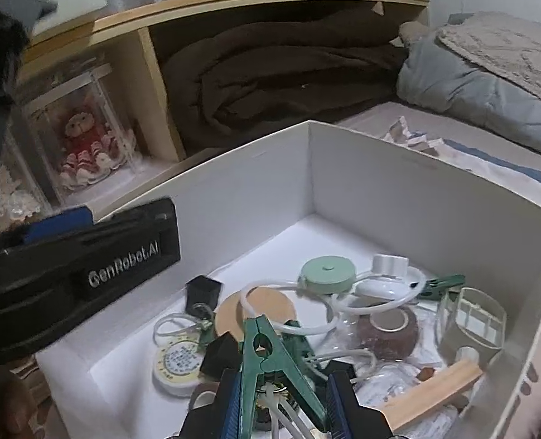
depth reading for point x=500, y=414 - 9.3 cm.
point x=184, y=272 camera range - 30.6 cm.
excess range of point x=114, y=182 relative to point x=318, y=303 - 26.2 cm.
